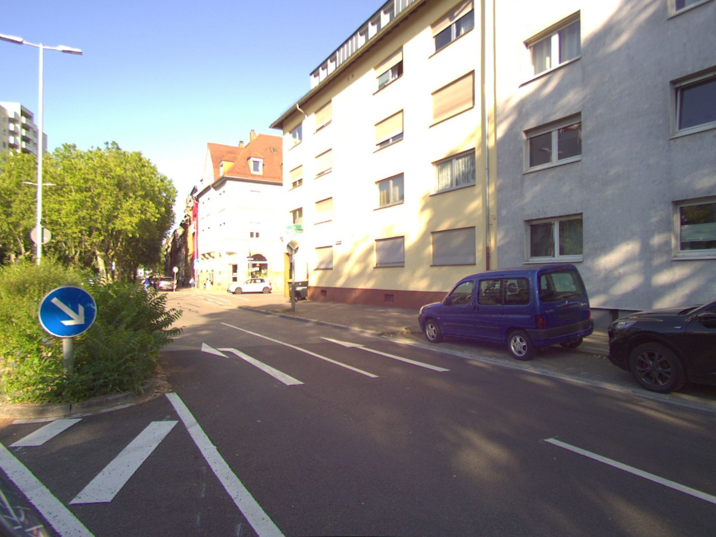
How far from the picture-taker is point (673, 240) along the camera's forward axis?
10454 millimetres

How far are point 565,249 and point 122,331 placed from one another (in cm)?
1212

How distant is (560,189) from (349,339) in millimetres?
7384

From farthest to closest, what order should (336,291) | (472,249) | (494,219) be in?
(336,291)
(472,249)
(494,219)

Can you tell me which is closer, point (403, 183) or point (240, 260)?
point (403, 183)

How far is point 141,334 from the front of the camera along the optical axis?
258 inches

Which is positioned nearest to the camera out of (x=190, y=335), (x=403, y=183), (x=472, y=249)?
(x=190, y=335)

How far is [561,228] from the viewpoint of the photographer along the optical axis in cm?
1337

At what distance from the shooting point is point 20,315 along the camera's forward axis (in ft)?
22.5

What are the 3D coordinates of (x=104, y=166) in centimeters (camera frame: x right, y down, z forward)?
(-2300, -905, 4027)

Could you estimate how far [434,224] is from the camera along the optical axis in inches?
700

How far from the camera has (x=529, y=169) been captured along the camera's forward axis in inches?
555

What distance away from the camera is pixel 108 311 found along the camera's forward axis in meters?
7.03

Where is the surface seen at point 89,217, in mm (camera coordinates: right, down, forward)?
(-24721, -4561, 40714)

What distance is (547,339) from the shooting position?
8284 mm

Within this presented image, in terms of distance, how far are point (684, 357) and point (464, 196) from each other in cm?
1093

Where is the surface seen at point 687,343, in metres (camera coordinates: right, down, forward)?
(4.38, 0.97, 6.01)

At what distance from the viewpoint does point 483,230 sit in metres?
15.6

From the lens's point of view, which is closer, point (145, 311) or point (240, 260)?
point (145, 311)

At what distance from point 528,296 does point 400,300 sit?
10.9 metres

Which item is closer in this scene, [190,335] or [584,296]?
[584,296]

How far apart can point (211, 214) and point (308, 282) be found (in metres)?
26.3

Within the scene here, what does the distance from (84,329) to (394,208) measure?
626 inches
